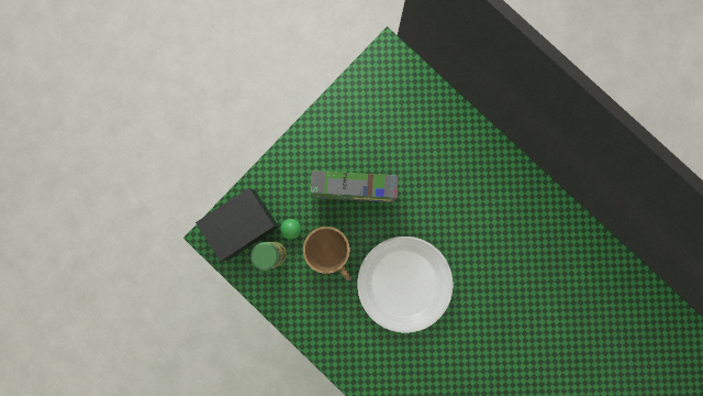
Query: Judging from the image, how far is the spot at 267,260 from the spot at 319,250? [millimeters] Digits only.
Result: 160
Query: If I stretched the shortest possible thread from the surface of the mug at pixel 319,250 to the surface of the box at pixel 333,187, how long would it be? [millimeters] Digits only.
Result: 61
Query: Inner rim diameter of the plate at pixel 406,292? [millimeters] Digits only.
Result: 189
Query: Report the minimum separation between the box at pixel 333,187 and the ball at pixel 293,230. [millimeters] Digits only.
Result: 61
